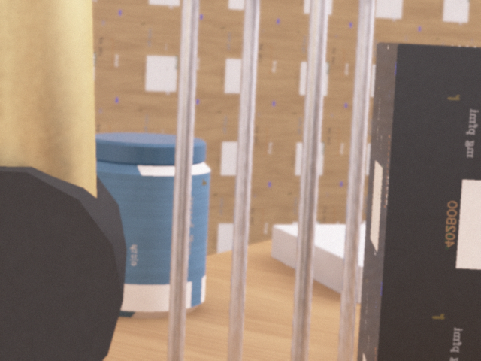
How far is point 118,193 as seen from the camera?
76.4 cm

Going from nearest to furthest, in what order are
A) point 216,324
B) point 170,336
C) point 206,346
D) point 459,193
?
point 459,193, point 170,336, point 206,346, point 216,324

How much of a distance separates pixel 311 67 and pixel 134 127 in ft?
9.87

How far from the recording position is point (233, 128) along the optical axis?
3665mm

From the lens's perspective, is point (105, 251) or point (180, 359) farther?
point (180, 359)

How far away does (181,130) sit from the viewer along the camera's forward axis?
1.897ft

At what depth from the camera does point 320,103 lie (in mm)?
554

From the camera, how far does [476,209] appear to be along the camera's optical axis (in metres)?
0.36

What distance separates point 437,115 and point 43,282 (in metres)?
0.14

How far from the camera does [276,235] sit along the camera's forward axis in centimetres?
100.1

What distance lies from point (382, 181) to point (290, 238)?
59.2 cm

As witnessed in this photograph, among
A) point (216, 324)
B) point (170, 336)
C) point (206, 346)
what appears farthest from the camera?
point (216, 324)

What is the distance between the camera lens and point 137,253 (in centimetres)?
76.6

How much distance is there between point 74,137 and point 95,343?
0.233 ft

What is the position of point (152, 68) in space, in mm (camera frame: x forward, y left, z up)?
(3534, 266, 336)

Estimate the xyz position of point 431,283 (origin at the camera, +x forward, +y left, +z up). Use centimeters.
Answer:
(36.7, -6.0, -3.2)

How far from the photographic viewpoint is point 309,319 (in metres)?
0.57

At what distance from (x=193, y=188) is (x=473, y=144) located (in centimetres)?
42.9

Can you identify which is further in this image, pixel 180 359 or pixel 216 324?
pixel 216 324

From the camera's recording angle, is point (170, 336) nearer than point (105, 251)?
No

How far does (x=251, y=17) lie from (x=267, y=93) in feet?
10.01

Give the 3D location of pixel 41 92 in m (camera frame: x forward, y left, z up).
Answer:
(0.391, 0.066, 0.029)

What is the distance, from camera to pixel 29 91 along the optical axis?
0.39 metres
